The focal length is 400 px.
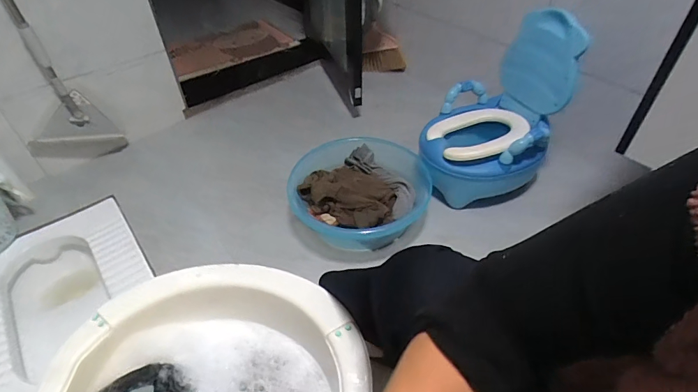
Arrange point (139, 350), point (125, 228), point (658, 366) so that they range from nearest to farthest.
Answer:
point (658, 366) → point (139, 350) → point (125, 228)

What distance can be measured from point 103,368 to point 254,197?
2.049ft

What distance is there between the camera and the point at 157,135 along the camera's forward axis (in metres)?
1.44

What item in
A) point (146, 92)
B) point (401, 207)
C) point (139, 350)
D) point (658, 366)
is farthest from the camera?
point (146, 92)

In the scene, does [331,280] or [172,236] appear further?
[172,236]

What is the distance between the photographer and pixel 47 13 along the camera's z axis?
1.21 m

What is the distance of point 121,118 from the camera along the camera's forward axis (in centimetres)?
137.0

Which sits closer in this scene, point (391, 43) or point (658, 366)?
point (658, 366)

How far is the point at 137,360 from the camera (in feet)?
2.35

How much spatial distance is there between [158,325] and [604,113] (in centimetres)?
117.4

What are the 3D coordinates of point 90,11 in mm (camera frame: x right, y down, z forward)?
(-788, -562, 1223)

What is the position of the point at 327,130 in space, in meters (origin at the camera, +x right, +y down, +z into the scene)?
(-0.077, -0.239, 1.452)

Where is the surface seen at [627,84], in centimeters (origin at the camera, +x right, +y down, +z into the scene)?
(71.3, -28.6, 102.6)

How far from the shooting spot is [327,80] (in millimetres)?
1618

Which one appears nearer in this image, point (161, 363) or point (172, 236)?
point (161, 363)

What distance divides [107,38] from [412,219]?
1.14m

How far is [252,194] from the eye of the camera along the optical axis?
48.73 inches

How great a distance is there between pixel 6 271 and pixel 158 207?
1.322ft

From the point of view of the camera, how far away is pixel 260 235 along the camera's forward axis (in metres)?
1.16

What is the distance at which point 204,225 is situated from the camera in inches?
46.65

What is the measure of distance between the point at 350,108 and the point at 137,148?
762mm

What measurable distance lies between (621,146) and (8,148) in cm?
161.0

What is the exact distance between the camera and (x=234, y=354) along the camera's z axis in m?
0.75
